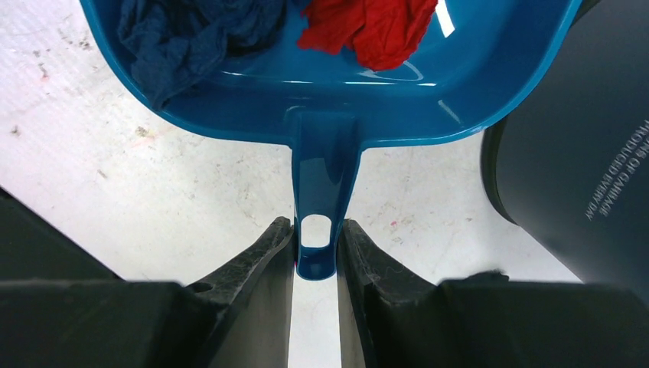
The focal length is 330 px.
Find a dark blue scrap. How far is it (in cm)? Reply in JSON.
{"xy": [179, 34], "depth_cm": 8.2}
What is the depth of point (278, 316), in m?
0.09
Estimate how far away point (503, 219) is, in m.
0.32
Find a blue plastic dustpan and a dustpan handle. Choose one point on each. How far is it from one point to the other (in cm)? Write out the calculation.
Blue plastic dustpan: pixel (289, 96), depth ≈ 10.5 cm
Dustpan handle: pixel (325, 145), depth ≈ 10.3 cm
Gap across the image ≈ 1.9 cm
Depth gap = 10.5 - 10.3 = 0.2 cm
Total distance = √(gap across the image² + depth gap²) = √(1.9² + 0.2²) = 1.9 cm
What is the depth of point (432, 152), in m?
0.26
